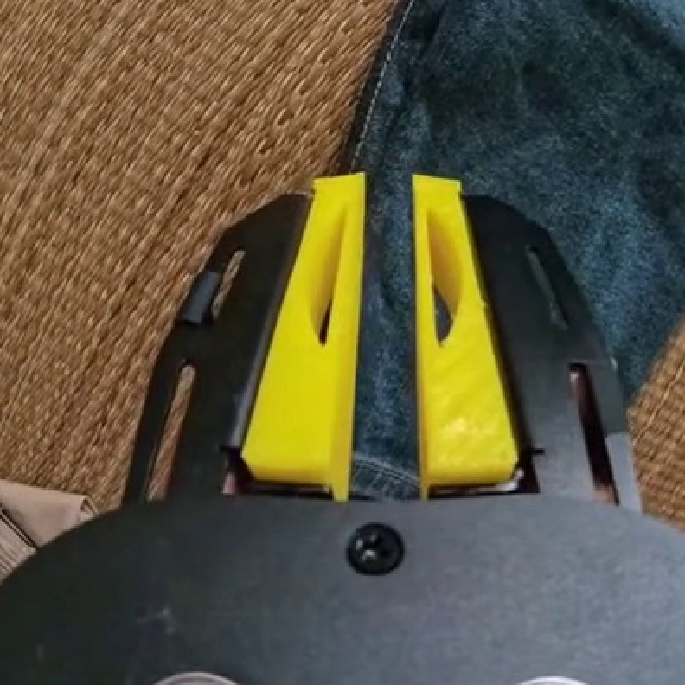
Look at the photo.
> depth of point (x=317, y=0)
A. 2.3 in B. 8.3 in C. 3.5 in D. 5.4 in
B. 8.3 in
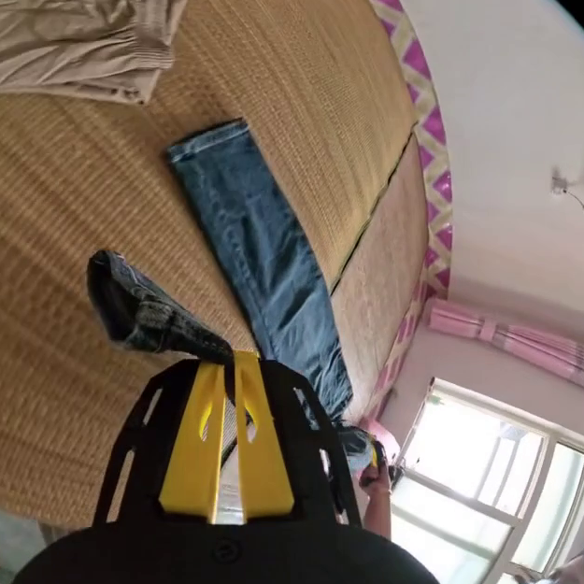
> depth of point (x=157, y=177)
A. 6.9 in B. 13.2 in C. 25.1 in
B. 13.2 in
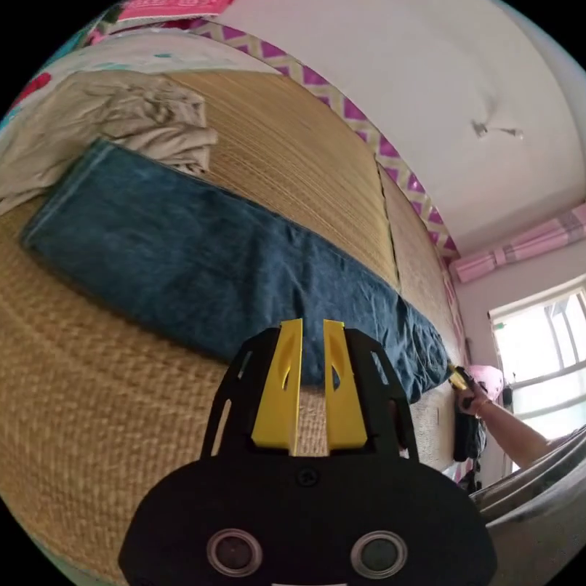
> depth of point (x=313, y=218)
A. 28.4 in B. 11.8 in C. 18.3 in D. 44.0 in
C. 18.3 in
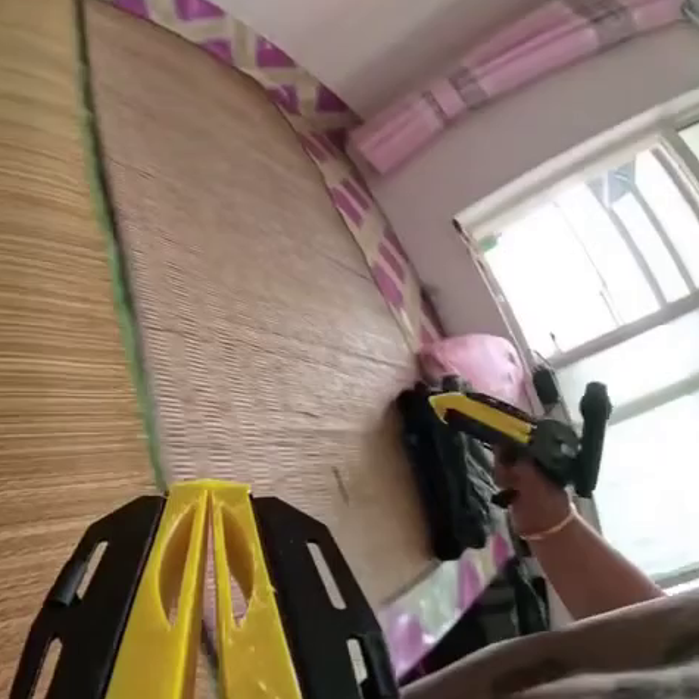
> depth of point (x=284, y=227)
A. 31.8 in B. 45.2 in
B. 45.2 in
